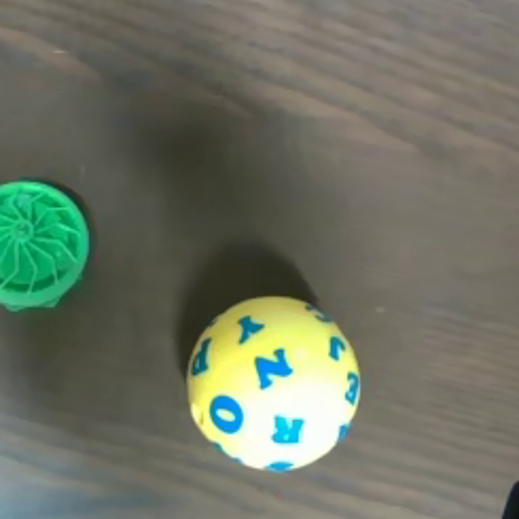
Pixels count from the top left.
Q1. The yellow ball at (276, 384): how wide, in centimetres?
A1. Around 6.3 centimetres across.

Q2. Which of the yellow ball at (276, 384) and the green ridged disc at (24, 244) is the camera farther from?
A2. My answer is the green ridged disc.

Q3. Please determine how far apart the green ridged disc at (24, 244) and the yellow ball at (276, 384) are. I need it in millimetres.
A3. It's about 113 millimetres.

